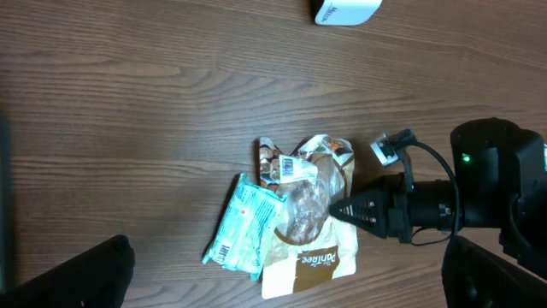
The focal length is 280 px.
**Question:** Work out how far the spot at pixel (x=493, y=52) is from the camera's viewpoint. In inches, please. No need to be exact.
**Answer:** approx. 20 in

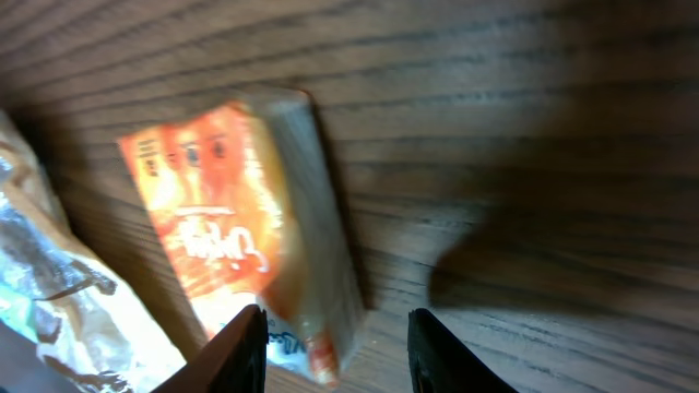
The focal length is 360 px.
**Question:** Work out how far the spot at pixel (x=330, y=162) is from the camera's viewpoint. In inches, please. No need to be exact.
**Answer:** approx. 4 in

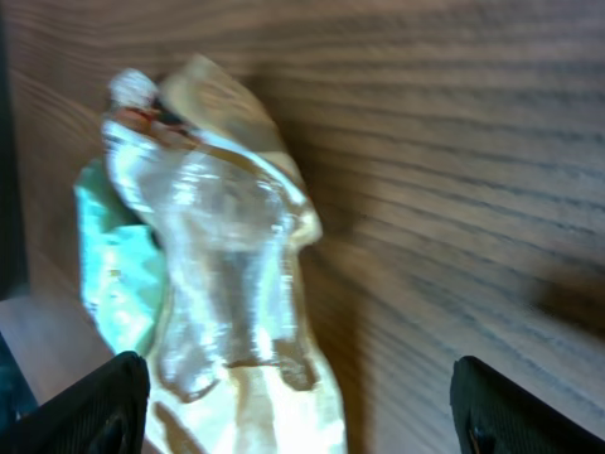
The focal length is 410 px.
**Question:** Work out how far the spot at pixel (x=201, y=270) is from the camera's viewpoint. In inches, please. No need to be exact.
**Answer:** approx. 6 in

